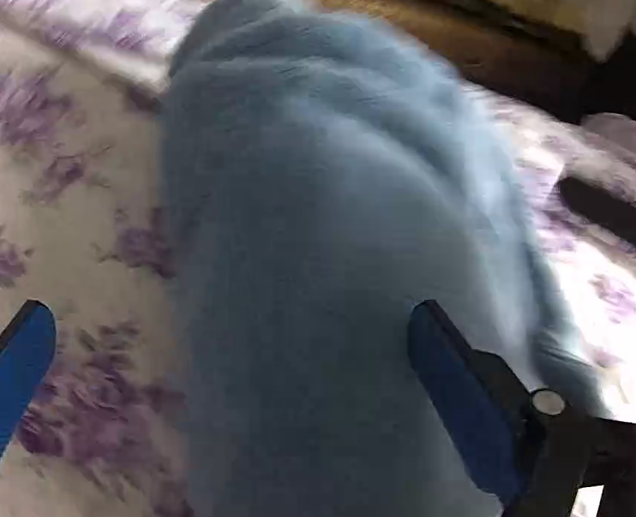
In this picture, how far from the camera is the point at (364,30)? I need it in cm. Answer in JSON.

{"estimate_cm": 17.6}

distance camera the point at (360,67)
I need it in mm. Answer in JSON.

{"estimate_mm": 171}

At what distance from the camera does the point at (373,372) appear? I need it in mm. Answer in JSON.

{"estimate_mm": 127}

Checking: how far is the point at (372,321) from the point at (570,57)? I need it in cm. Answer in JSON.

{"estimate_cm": 73.0}

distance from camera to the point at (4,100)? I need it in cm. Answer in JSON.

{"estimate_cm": 20.6}

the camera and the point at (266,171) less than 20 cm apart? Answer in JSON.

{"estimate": true}

